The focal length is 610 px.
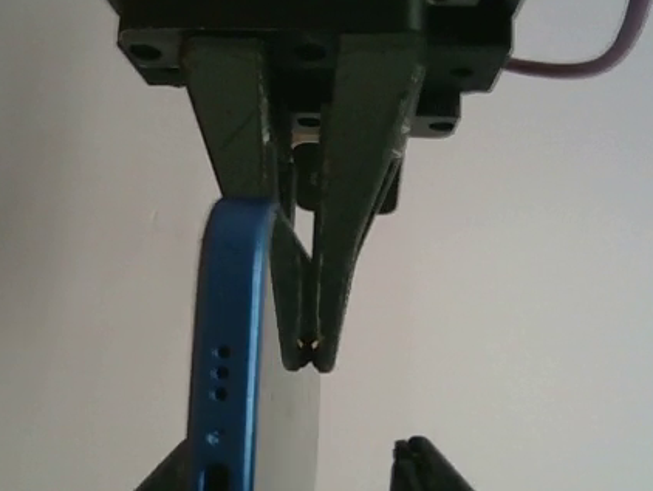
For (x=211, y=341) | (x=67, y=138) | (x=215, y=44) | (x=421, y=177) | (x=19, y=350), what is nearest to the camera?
(x=211, y=341)

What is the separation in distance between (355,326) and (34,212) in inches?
10.65

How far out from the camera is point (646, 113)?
0.578 meters

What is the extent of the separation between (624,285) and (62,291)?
0.471 meters

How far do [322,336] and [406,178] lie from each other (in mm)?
396

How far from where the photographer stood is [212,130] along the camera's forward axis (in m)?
0.136

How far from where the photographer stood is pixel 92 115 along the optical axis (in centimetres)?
49.0

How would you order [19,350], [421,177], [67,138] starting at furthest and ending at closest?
[421,177], [67,138], [19,350]

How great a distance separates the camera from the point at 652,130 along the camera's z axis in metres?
0.575

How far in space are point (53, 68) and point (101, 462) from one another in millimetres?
319

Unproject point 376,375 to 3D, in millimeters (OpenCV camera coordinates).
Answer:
(40, 104, 489)

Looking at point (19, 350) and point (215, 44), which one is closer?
point (215, 44)

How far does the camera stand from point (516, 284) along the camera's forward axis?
1.717 feet

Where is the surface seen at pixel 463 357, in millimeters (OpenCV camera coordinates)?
(112, 92, 504)

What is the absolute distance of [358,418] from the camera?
0.479 meters

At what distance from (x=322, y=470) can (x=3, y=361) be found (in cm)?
25.5

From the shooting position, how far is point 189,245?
48.3 cm

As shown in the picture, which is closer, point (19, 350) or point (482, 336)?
point (19, 350)

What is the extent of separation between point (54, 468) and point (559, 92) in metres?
0.532

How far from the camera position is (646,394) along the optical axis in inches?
20.62

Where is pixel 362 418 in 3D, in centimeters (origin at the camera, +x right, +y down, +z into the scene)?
(2.8, 13.7, 48.0)

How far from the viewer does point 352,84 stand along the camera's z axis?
0.133 metres

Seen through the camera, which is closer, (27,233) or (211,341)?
(211,341)
